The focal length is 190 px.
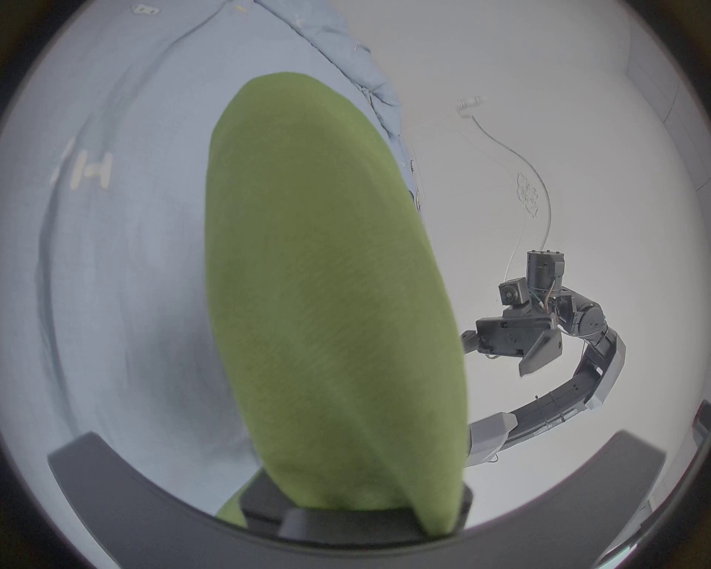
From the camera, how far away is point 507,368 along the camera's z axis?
0.694 meters

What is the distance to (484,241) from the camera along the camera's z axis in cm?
76.1

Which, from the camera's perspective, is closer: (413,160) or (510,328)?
(510,328)

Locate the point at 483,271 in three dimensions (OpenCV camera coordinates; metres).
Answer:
(0.579, -0.058, 0.762)

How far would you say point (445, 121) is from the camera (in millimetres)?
851

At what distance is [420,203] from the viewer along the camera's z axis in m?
0.936

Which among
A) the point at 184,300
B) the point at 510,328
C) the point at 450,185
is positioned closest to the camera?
the point at 184,300

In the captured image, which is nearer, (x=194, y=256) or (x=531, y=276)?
(x=194, y=256)

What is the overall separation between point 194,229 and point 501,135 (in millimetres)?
1291

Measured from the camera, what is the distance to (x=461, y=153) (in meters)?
0.812

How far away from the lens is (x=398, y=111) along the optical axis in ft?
2.031

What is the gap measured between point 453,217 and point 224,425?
40.63 inches

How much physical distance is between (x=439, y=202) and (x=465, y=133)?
46.8 centimetres

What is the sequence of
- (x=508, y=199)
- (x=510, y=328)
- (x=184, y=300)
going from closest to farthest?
(x=184, y=300), (x=510, y=328), (x=508, y=199)

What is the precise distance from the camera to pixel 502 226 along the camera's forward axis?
716mm

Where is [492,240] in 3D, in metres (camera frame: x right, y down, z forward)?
(0.623, -0.196, 0.742)

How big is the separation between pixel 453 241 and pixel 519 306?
750mm

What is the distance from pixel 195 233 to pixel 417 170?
3.714ft

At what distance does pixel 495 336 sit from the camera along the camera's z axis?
20.2cm

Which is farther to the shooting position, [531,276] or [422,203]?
[422,203]

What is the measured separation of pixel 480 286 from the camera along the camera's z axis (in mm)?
766

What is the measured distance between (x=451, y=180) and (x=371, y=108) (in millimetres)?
537

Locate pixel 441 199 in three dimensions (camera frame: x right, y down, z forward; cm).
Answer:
(44.3, -43.3, 87.4)
